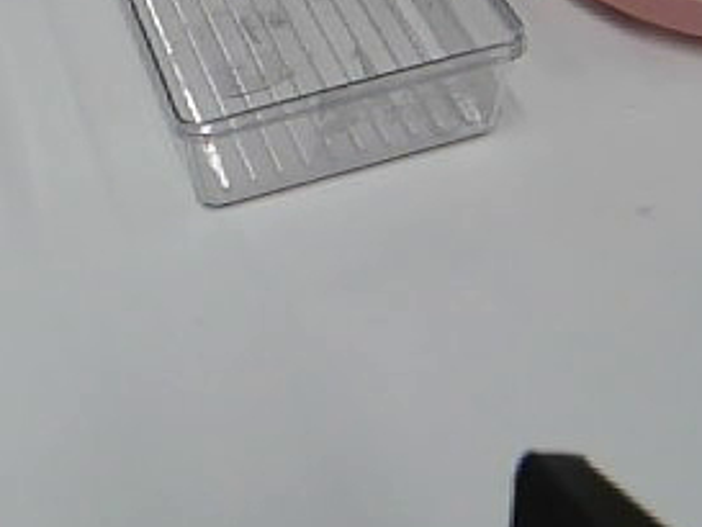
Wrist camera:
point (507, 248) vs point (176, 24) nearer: point (507, 248)
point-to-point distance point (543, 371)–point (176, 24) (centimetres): 22.5
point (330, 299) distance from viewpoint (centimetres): 44.7
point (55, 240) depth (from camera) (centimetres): 46.3
